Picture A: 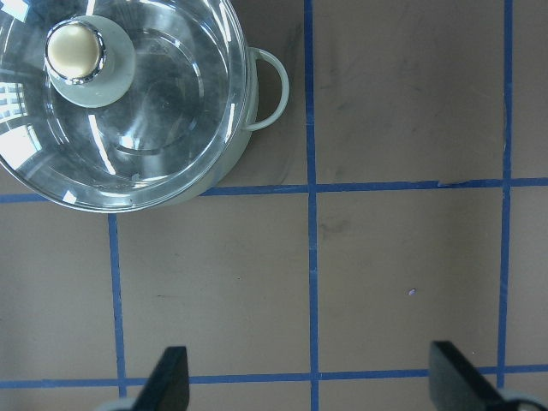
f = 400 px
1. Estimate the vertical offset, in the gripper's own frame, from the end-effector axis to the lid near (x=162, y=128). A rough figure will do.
111 mm up
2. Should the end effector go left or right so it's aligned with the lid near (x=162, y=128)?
Left
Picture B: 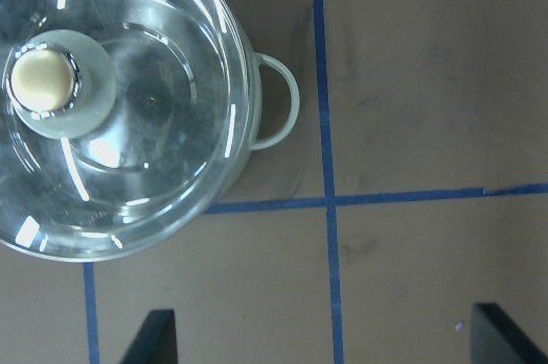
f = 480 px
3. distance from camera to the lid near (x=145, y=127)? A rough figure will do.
408 mm
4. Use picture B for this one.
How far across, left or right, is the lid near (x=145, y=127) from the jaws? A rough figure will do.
129 mm to the left
